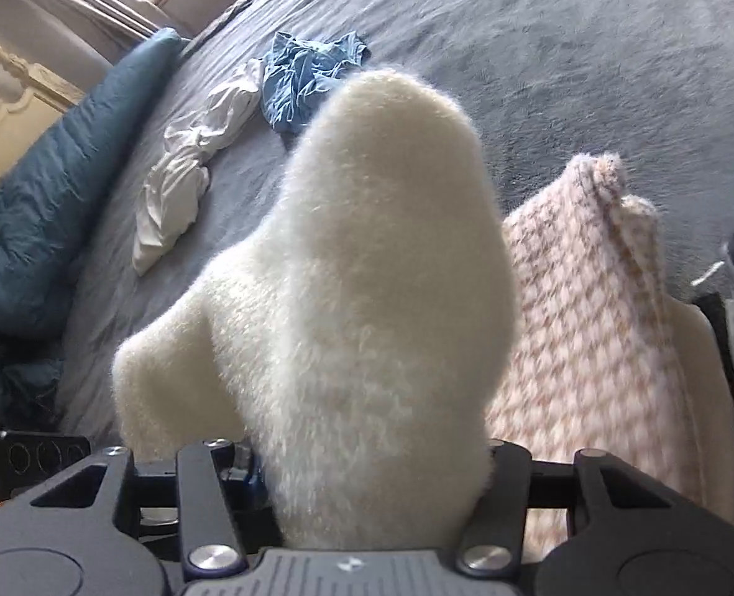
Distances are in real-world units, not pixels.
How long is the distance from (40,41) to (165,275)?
197.1 cm

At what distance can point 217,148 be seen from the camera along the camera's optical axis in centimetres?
79.1

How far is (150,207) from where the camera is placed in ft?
2.70

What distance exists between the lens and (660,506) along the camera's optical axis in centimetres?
6.7

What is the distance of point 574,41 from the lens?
1.341 feet

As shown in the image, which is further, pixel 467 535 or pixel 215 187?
pixel 215 187

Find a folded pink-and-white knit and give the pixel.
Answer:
[585,327]

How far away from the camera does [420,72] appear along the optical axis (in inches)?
21.19

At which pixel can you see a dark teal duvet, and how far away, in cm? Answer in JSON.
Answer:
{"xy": [32, 240], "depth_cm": 102.8}

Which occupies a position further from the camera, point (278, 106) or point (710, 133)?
point (278, 106)

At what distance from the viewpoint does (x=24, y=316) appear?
3.248 ft

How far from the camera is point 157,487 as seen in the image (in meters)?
0.08

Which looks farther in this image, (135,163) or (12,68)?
(12,68)

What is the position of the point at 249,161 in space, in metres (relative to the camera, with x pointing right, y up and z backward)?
(-0.190, 0.225, -0.714)

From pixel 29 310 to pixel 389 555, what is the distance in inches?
51.65

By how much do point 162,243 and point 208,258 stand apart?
12.9 centimetres

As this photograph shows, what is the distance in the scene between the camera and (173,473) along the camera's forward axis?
0.08 m

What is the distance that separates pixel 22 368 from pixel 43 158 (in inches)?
25.95

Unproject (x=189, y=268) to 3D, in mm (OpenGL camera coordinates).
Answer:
(-288, 51, -709)

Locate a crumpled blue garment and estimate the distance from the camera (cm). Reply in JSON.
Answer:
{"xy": [309, 79], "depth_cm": 65.9}
